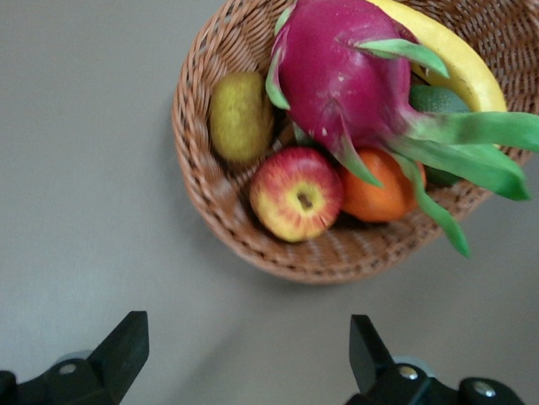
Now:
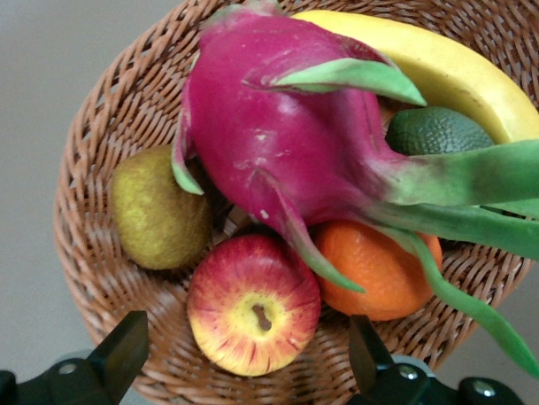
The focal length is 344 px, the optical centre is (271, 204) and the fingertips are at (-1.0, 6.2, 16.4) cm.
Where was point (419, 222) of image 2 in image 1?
[421, 153]
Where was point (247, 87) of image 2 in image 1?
[337, 43]
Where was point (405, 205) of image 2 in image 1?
[418, 139]
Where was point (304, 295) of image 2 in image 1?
[336, 191]
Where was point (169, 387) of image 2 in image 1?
[236, 236]
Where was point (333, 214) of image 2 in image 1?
[366, 141]
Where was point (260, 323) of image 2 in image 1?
[303, 204]
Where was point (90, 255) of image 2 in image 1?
[196, 138]
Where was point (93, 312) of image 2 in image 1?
[193, 176]
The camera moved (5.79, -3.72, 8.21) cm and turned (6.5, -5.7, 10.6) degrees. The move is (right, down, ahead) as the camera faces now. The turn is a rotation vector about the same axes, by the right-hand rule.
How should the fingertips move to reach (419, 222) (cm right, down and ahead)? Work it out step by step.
In image 1: (421, 153)
Lens distortion: small
Corrected for the turn = (421, 153) rotated by (-6.5, 5.7, -10.6) degrees = (452, 160)
Parallax in y = 160 − 222 = -62 px
Pixels from centre = 160 − 204 = -44 px
Depth = (focal length × move down − pixels from centre × move ahead) ÷ parallax = (344 × (-3.72) − (-44) × 8.21) ÷ (-62) = (-1279.68 − (-361.24)) ÷ (-62) = -918.44 ÷ (-62) = 14.8 cm
Right of the camera = (x − centre x) × depth ÷ focal length = (419 − 271) × 14.8 ÷ 344 = 6.4 cm
Down from the camera = (y − centre y) × depth ÷ focal length = (222 − 204) × 14.8 ÷ 344 = 0.8 cm
From the fingertips = (right, down, depth) − fingertips = (6.4, 0.8, 14.8) − (-1.0, 6.2, 16.4) = (7.4, -5.4, -1.6) cm
Is that point where the fingertips would close? no
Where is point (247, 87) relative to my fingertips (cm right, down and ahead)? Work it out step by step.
In image 1: (337, 43)
Lens distortion: small
Corrected for the turn = (337, 43) rotated by (-6.5, 5.7, -10.6) degrees = (342, 74)
Parallax in x = 342 − 247 = 95 px
Pixels from centre = 342 − 271 = 71 px
Depth = (focal length × move right − pixels from centre × move ahead) ÷ parallax = (344 × 5.79 − 71 × 8.21) ÷ 95 = (1991.76 − 582.91) ÷ 95 = 1408.85 ÷ 95 = 14.8 cm
Right of the camera = (x − centre x) × depth ÷ focal length = (247 − 271) × 14.8 ÷ 344 = -1.0 cm
Down from the camera = (y − centre y) × depth ÷ focal length = (87 − 204) × 14.8 ÷ 344 = -5.0 cm
From the fingertips = (right, down, depth) − fingertips = (-1.0, -5.0, 14.8) − (-1.0, 6.2, 16.4) = (0.0, -11.2, -1.6) cm
Is that point where the fingertips would close? no
